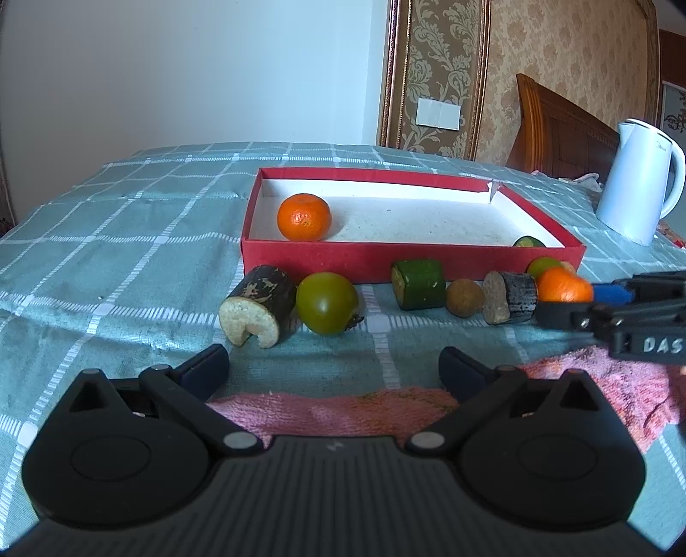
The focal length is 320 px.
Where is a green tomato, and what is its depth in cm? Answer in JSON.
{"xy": [327, 309], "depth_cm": 16.3}
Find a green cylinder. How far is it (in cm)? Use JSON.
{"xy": [419, 284], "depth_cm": 18.8}
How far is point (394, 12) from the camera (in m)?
0.67
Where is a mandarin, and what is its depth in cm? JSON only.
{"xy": [305, 217], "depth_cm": 24.2}
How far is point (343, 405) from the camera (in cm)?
12.4
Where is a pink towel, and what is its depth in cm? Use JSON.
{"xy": [343, 411], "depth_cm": 12.0}
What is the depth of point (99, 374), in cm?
7.7
